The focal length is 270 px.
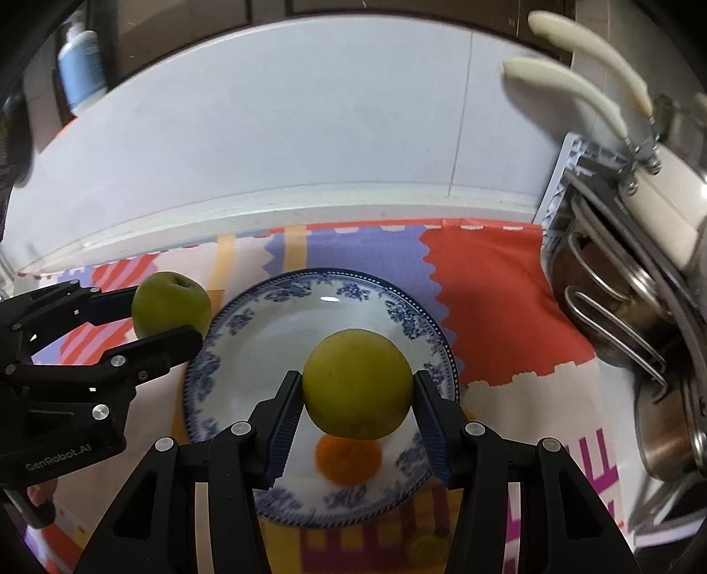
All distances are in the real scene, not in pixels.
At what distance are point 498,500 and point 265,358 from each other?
7.98 inches

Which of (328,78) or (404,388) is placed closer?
(404,388)

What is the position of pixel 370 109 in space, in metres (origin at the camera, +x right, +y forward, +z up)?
(0.012, 0.211, 0.185)

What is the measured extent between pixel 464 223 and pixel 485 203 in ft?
0.123

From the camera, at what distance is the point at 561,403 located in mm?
181

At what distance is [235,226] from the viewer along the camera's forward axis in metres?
0.292

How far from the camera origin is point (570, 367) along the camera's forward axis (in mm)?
198

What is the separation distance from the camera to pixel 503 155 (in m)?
0.242

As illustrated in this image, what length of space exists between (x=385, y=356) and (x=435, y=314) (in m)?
0.154

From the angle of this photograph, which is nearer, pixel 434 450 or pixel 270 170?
pixel 434 450

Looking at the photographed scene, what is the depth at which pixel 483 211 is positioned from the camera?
287mm

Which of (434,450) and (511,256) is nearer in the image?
(434,450)

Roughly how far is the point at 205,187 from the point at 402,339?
0.274 m

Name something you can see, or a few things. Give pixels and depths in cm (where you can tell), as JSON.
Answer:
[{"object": "small yellow fruit", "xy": [427, 550]}, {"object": "apple", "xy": [171, 305], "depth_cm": 11.5}, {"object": "white backsplash", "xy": [309, 133], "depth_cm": 22.8}, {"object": "yellow-green round fruit", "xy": [357, 384], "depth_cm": 9.6}, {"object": "colourful patterned mat", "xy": [499, 309], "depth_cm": 24.4}, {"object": "plate", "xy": [248, 367], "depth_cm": 21.0}]

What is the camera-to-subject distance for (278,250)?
29.4 cm

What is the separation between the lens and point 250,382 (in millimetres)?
202

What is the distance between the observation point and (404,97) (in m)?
0.200

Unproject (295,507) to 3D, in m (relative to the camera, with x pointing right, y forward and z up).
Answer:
(-0.040, 0.138, -0.133)
